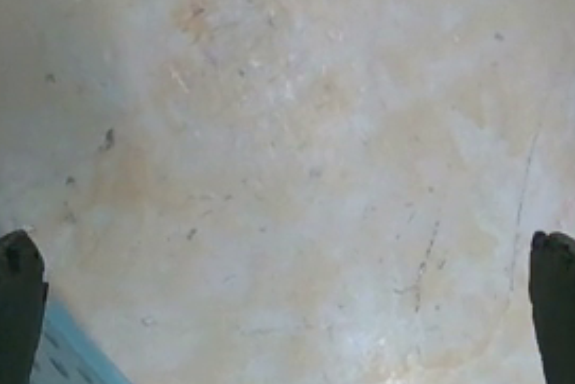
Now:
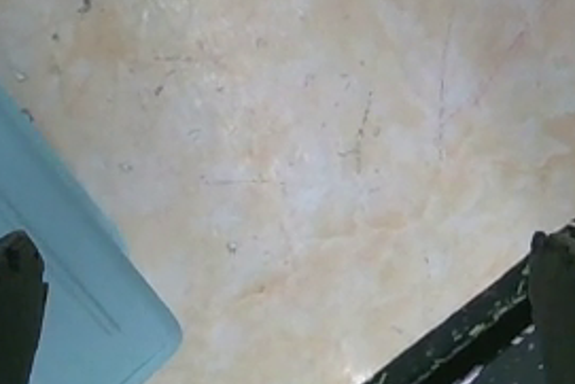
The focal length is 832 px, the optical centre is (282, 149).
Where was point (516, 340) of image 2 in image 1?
out of view
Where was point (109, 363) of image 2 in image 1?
out of view
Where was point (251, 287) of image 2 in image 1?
out of view
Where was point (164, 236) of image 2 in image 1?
out of view
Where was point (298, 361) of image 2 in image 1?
out of view
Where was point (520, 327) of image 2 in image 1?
out of view
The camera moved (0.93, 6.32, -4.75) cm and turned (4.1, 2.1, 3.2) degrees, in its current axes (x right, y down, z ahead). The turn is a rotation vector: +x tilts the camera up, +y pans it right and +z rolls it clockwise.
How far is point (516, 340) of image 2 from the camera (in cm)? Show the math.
In image 1: out of view, so can't triangulate
Depth ≈ 38.0 cm
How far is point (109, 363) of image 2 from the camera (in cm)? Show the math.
In image 1: out of view, so can't triangulate
Depth ≈ 20.2 cm
